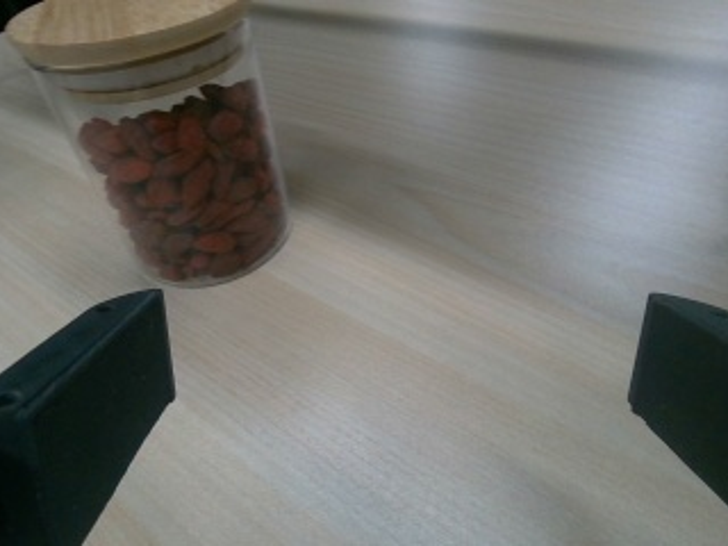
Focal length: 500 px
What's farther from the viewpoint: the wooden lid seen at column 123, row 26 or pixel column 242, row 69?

Pixel column 242, row 69

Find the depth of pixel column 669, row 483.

Around 0.175 m

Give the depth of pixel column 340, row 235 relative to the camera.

Around 0.294 m

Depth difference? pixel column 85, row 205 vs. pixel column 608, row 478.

Around 0.139 m

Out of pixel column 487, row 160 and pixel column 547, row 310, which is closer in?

Pixel column 547, row 310

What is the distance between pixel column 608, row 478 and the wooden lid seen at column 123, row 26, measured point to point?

Around 0.241 m

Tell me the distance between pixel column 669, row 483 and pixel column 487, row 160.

Around 0.227 m

